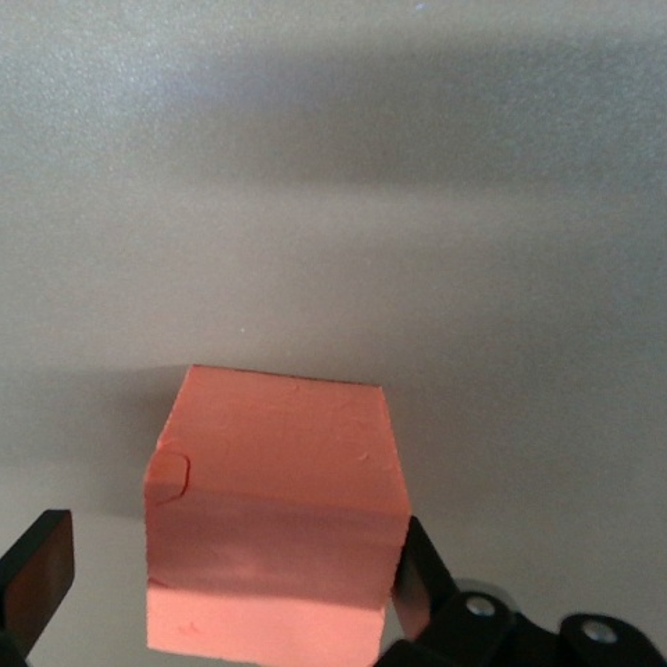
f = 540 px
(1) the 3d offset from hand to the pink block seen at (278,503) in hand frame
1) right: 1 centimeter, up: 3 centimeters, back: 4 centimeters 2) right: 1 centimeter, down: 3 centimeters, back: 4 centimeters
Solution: 1)
